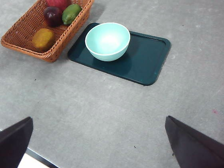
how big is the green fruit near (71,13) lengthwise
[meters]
Best guess, 0.072 m.

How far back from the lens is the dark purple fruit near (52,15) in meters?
The depth is 0.565 m.

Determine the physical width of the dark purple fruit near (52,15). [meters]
Just about 0.053 m.

